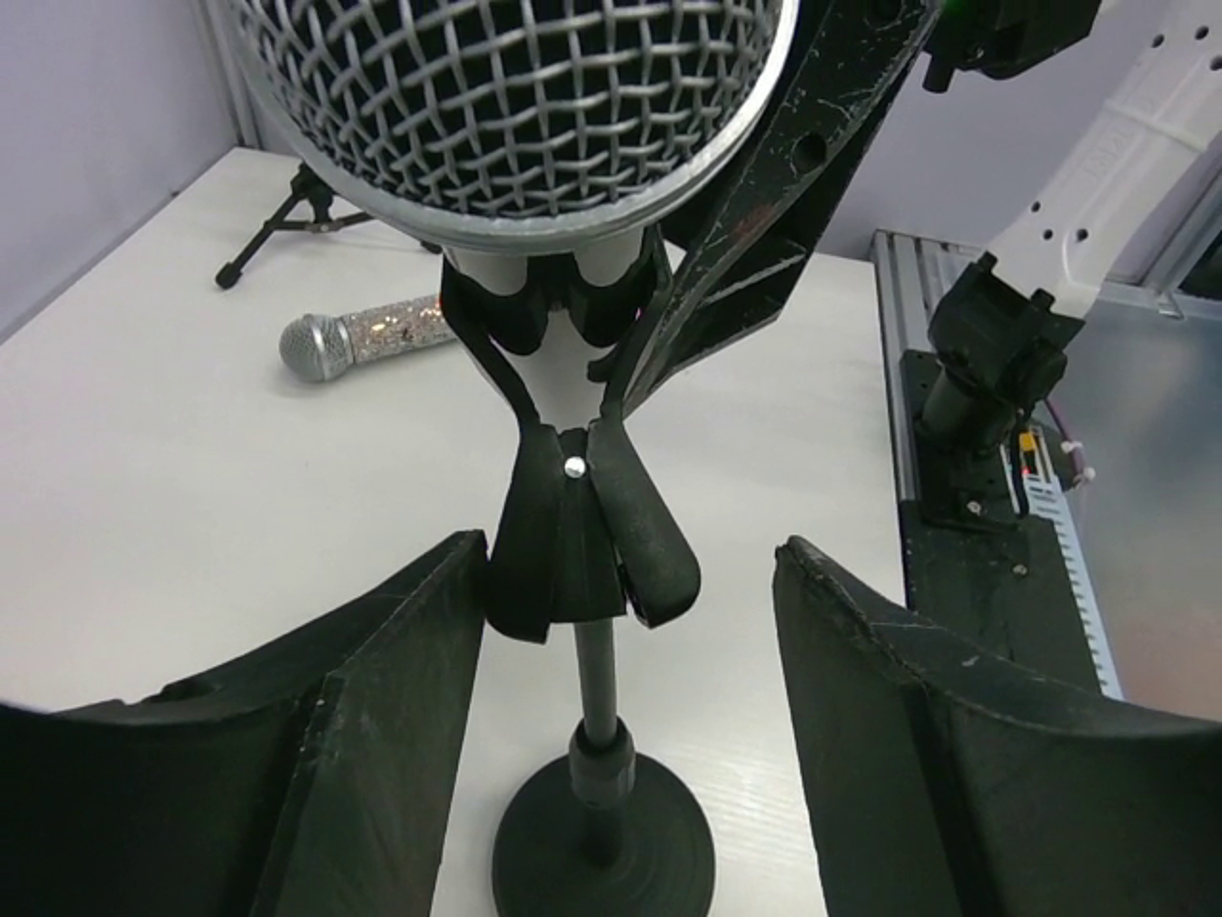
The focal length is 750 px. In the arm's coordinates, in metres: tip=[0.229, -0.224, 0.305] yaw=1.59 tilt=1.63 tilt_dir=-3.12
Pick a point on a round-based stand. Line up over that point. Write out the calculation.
Round-based stand: pixel (545, 877)
Spot straight below the gripper: (625, 555)
Offset right in the picture: about -0.025 m
Offset up in the picture: about 0.009 m (as if seen from straight overhead; perspective puts the point's pixel below the landing spot)
Picture right, in the arm's axes = (cos(yaw), sin(yaw)) = (cos(1.59), sin(1.59)) = (-0.019, 1.000)
Picture up, in the arm's axes = (-sin(yaw), cos(yaw)) = (-1.000, -0.019)
Move = offset right * picture right + offset up * picture up = -0.025 * (-0.019, 1.000) + 0.009 * (-1.000, -0.019) = (-0.009, -0.025) m
Target = tip + move = (0.229, -0.224) + (-0.009, -0.025) = (0.220, -0.249) m
Distance to move = sqrt((-0.009)^2 + (-0.025)^2) = 0.027 m
Lined up before the move (within 0.02 m)? 0.027 >= 0.02, so no
